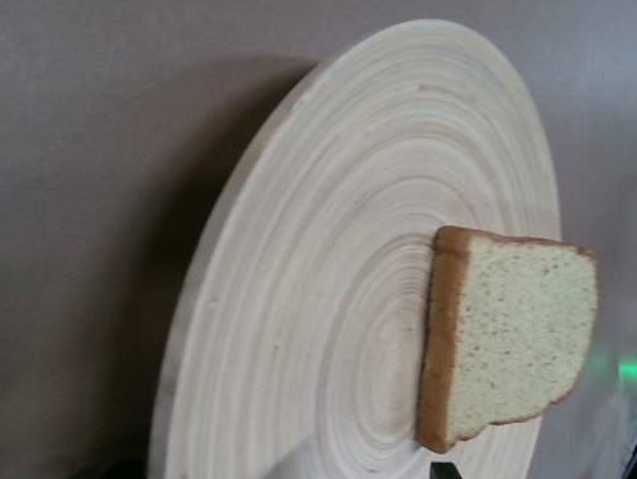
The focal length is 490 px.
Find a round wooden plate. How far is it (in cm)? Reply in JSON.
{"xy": [287, 475], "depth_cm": 17.3}
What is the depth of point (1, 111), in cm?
11.0
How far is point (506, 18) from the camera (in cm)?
30.6
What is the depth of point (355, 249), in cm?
19.1
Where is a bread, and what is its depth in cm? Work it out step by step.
Position in the image: (512, 302)
Opposite edges: (500, 423), (519, 238)
Size in the image = √((519 − 500)² + (423 − 238)²) = 186 px
Physical size ≈ 10.4 cm
Distance = focal length × physical size / size in the image = 490 × 10.4 / 186 = 27.4 cm
